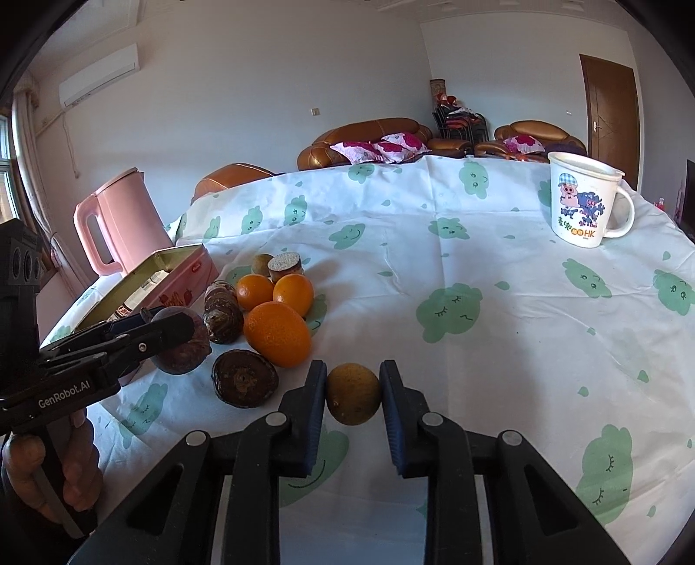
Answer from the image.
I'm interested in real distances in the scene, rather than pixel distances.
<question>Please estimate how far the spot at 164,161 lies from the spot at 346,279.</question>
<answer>251.0 cm</answer>
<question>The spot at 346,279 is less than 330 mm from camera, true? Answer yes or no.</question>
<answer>yes</answer>
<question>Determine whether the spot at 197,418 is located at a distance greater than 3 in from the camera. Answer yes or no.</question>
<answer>yes</answer>
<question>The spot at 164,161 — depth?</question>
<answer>170.5 cm</answer>
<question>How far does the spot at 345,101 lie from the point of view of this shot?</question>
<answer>259.0 cm</answer>
